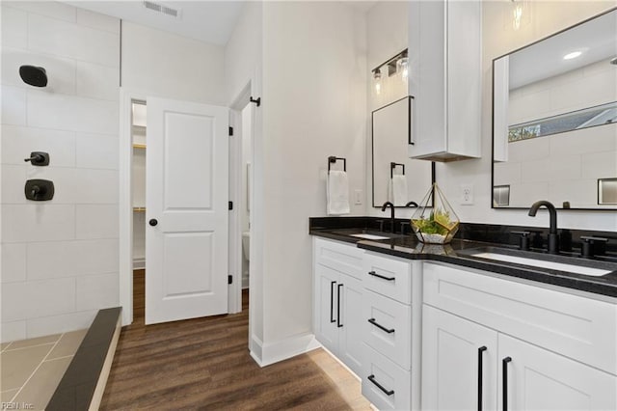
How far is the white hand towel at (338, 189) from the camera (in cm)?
220.5
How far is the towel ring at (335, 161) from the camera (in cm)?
226.2
